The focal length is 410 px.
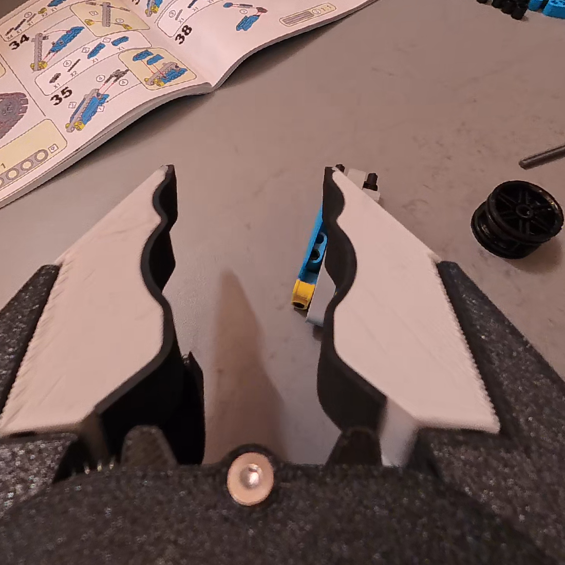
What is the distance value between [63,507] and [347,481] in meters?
0.034

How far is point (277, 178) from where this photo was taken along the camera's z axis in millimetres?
207

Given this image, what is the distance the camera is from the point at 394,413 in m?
0.070

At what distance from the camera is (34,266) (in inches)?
7.17

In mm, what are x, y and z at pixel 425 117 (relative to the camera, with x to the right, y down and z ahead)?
(81, -96, 228)

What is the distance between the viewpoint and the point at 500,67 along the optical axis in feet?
0.806

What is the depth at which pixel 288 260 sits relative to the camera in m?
0.191

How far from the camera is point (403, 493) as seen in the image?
57 mm

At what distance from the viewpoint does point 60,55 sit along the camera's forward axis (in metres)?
0.212

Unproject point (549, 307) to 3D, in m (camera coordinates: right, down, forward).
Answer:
(0.114, 0.008, 0.191)

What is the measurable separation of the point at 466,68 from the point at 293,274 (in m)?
0.178

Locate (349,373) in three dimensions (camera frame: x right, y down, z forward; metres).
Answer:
(0.011, 0.014, 0.074)

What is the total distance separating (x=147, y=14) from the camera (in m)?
0.240

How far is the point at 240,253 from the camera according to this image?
191mm

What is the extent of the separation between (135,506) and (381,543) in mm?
28
